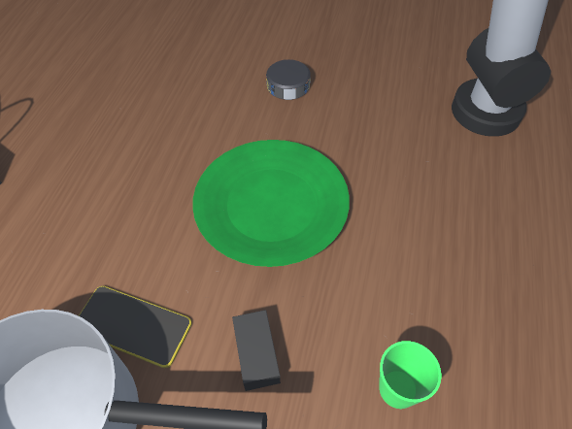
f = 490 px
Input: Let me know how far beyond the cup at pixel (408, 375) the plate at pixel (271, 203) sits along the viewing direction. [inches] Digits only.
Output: 6.2
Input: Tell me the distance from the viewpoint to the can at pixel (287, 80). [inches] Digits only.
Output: 36.5
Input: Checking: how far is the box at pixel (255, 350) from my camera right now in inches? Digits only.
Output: 24.9
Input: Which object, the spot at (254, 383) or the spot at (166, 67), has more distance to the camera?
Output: spot at (166, 67)
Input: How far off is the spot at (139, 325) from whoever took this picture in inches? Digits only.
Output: 26.9
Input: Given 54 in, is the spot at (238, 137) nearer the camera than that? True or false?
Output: true
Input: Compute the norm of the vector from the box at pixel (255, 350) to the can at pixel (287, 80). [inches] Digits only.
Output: 20.6
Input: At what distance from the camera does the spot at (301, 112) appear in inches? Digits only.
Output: 36.5
